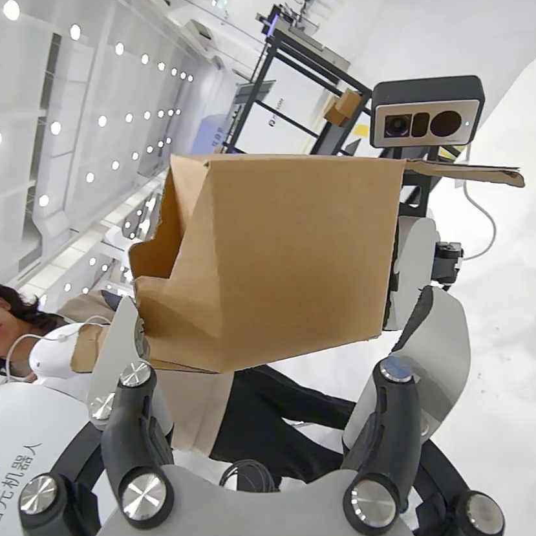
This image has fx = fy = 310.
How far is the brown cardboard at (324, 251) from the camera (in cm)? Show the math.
Actual size ≈ 8.0 cm
Edge pixels: (323, 349), (326, 157)
Apparent size = √((326 - 323)² + (349 - 157)²) = 192 px
Distance from the camera = focal length × actual size / apparent size = 310 × 8.0 / 192 = 12.9 cm
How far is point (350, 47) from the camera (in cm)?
424.2
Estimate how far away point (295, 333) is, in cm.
13.4
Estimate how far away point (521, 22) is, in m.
1.458
